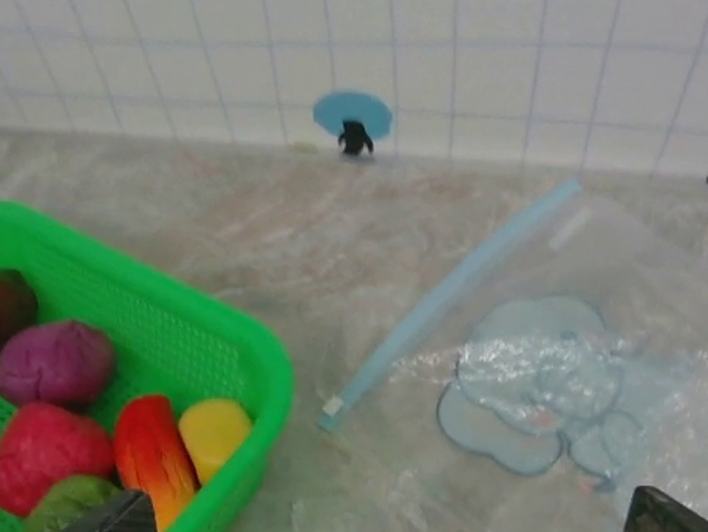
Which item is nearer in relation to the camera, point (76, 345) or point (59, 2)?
point (76, 345)

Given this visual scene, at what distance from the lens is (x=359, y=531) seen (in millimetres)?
370

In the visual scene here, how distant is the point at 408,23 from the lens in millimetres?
584

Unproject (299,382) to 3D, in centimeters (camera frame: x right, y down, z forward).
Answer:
(-4.2, 8.9, 45.7)

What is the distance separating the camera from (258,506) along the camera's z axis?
39.0 cm

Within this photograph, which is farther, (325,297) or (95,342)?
(325,297)

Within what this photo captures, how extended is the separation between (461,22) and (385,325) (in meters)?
0.294

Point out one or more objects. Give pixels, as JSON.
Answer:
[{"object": "clear zip-top bag", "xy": [603, 395]}]

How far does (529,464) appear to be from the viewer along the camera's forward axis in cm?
38.8

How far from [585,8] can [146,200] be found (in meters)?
0.464

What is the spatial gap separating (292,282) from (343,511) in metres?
0.217

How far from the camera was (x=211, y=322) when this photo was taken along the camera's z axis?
0.383 meters

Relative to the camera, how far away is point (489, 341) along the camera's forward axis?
1.515ft

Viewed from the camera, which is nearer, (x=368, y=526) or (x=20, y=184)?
(x=368, y=526)

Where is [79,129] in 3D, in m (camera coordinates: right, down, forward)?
(-0.354, -0.176, 0.802)

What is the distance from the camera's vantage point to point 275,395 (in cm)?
33.6

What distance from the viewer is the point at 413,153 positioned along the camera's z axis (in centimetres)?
68.2

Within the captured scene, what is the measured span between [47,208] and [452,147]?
44.1cm
